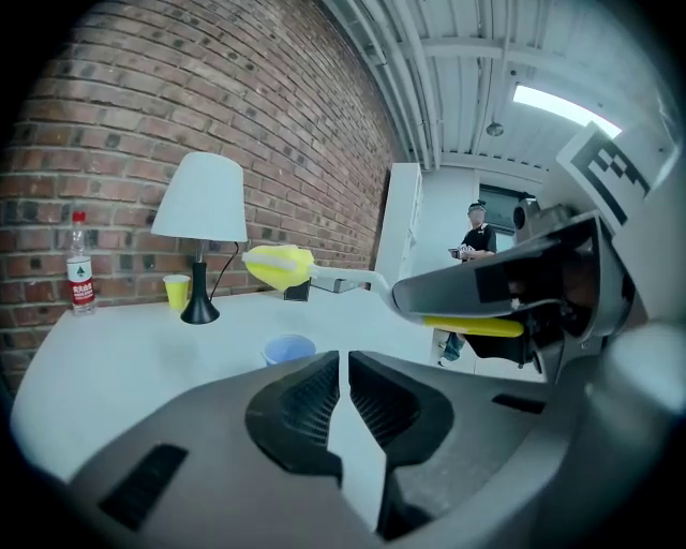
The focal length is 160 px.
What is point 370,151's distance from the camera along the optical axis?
112.3cm

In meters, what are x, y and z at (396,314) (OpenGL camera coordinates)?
(0.207, -0.171, -0.625)

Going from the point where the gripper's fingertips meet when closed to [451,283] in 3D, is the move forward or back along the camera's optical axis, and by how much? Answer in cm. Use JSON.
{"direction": "back", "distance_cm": 2.6}

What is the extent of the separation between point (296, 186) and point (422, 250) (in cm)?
216.1

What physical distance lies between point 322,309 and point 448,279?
50.8 centimetres

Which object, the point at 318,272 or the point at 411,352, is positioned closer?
the point at 318,272

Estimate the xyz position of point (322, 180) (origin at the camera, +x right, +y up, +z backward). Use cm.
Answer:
(-11.6, 47.6, -77.4)

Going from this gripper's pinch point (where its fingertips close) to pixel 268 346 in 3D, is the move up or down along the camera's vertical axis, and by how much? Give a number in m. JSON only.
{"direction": "down", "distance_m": 0.047}

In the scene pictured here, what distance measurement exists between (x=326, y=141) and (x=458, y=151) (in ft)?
8.530

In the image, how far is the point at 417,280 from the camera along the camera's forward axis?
0.103 m

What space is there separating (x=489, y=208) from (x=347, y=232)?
2.672 metres

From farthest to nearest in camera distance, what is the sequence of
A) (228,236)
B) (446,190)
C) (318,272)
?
(446,190) > (228,236) > (318,272)

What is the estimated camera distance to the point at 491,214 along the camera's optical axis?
2.050m

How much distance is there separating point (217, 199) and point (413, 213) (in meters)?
1.524

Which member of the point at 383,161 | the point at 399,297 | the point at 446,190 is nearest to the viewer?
the point at 399,297

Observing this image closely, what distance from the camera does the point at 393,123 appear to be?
55.84 inches

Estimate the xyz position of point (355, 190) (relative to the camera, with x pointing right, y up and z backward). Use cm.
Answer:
(7.6, 57.5, -106.7)

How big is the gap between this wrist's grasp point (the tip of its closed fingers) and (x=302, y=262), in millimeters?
98

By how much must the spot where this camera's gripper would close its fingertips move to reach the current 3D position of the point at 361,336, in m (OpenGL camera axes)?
(0.038, -0.118, -0.306)

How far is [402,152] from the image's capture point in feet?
6.088

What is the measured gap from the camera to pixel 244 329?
33.1cm

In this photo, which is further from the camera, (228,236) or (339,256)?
(339,256)

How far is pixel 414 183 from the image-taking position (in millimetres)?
1323

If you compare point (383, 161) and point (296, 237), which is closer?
point (296, 237)

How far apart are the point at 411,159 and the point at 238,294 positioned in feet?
9.327

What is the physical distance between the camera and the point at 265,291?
0.643 metres

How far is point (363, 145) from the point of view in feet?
3.362
